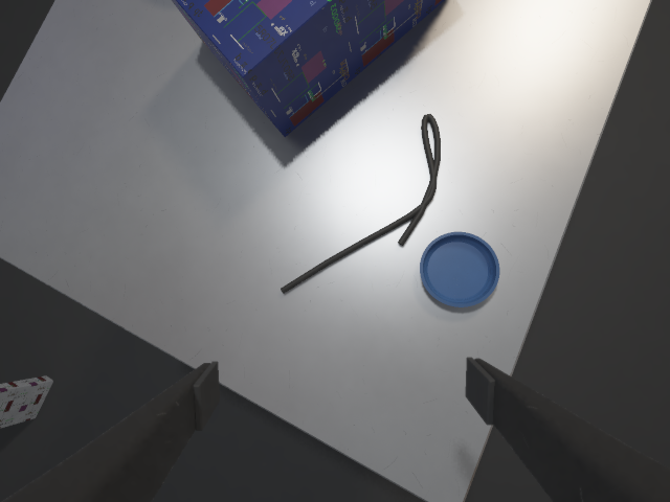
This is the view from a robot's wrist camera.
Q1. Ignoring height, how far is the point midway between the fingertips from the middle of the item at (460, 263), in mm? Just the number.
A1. 95

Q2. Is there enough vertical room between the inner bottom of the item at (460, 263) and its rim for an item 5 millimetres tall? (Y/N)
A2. Y

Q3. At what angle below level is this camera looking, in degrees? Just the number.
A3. 75

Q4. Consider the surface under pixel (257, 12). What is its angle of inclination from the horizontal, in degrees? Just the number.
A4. 0

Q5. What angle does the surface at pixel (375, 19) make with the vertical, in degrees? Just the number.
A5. 0

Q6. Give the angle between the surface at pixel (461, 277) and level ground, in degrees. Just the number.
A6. 0

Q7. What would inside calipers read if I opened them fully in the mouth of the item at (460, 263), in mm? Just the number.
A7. 62

